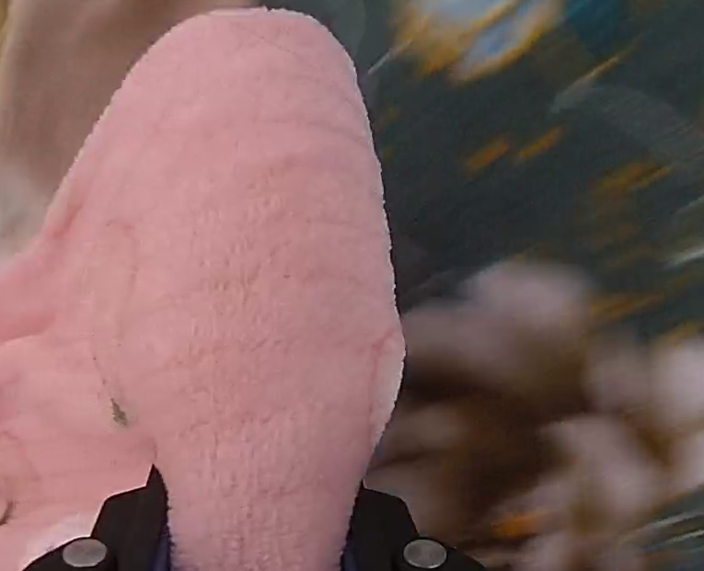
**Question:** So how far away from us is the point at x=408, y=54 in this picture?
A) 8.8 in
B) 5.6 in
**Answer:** A

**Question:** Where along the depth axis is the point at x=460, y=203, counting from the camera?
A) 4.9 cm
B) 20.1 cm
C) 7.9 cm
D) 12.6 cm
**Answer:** B

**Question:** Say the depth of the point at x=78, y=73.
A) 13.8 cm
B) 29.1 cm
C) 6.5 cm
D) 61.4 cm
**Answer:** B

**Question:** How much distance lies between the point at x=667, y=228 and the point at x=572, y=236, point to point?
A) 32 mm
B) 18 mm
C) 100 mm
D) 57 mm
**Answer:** A

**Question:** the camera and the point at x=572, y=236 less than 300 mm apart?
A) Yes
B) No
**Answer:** A

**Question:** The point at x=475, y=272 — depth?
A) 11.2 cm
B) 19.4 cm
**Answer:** B

